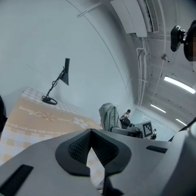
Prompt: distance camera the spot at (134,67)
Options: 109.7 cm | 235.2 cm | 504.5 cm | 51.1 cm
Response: 235.2 cm

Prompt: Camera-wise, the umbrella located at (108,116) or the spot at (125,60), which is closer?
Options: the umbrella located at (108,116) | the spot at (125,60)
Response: the umbrella located at (108,116)

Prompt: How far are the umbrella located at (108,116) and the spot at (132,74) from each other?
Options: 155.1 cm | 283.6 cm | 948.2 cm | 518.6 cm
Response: 283.6 cm

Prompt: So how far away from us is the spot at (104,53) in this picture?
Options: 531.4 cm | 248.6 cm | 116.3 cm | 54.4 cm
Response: 116.3 cm

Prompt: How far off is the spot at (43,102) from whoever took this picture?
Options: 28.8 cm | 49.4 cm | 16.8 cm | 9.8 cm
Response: 49.4 cm

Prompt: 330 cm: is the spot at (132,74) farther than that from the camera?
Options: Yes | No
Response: No

